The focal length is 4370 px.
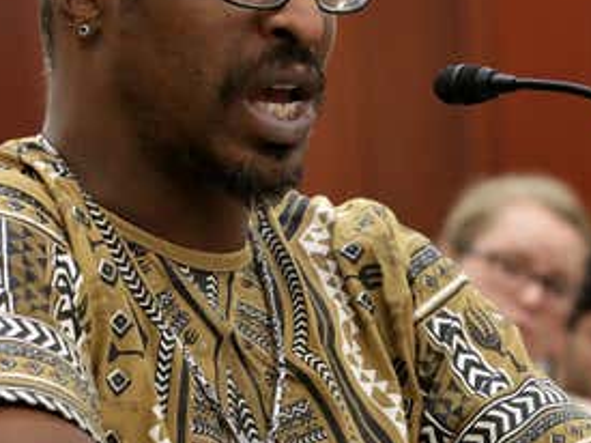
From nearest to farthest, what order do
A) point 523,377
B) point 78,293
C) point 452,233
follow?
point 78,293, point 523,377, point 452,233

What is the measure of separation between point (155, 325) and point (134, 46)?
0.91 feet

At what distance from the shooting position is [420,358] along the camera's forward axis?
14.7 feet

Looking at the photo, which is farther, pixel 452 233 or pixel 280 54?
pixel 452 233

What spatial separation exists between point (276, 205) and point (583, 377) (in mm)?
5433

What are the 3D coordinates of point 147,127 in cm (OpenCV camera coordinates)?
(-14, -9, 409)

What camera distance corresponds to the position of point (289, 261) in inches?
175

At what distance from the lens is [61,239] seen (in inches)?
152

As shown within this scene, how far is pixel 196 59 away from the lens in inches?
158

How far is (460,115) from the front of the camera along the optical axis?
14.3 m

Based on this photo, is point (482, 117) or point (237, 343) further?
point (482, 117)

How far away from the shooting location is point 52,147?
4.23 meters

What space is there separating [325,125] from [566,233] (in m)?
5.44

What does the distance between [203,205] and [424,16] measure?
10322 millimetres

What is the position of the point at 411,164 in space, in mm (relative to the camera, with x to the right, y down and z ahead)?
(385, -189, 14504)

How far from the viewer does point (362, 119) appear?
1490cm

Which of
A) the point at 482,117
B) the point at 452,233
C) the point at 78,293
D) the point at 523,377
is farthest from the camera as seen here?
the point at 482,117

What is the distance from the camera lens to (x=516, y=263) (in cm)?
972

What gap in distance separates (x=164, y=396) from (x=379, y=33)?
10.8 m

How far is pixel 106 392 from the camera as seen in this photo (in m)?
3.85

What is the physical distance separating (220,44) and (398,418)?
0.52 metres

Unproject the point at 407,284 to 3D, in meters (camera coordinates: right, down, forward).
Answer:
(0.12, 0.07, 4.55)

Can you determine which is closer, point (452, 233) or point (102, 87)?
point (102, 87)
